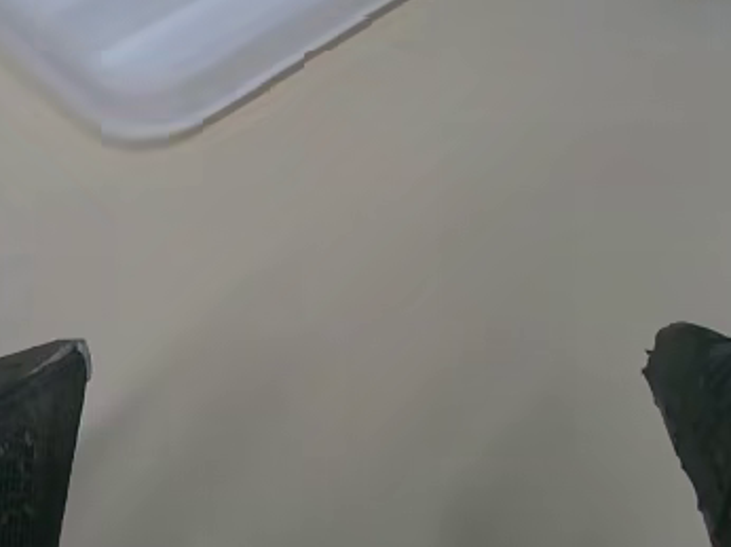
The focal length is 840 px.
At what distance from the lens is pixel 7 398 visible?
7.6cm

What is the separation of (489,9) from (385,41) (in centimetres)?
3.2

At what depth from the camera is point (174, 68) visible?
8.10 inches

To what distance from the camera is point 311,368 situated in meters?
0.161

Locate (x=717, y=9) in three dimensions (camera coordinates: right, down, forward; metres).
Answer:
(0.097, -0.073, 0.238)

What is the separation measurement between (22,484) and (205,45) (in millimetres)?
158

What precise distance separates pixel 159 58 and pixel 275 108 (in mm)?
34

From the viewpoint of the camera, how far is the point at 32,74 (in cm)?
20.5

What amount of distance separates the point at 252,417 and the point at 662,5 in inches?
6.55

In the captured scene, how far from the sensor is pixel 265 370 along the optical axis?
0.160 m

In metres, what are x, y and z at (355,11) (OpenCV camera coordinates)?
(-0.003, -0.070, 0.225)

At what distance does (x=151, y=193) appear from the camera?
186mm

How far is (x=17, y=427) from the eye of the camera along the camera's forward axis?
0.077m

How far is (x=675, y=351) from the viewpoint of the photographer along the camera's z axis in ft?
0.323

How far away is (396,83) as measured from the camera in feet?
0.693

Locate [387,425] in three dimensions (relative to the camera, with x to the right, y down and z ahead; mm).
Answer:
(4, 28, 151)
